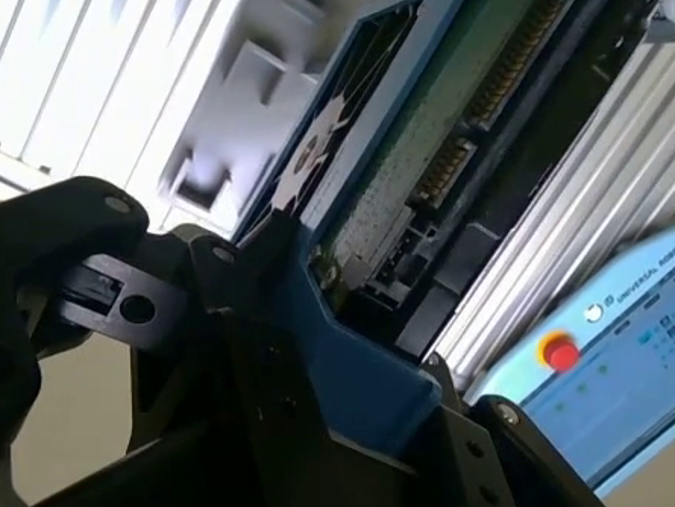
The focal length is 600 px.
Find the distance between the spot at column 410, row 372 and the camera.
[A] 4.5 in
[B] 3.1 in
[A]

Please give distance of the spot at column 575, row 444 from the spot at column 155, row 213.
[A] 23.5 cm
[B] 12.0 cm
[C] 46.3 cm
[C]

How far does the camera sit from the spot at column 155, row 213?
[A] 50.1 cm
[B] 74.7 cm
[A]

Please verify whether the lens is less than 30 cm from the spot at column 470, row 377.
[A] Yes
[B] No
[B]

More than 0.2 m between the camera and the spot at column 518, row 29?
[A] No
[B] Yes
[A]

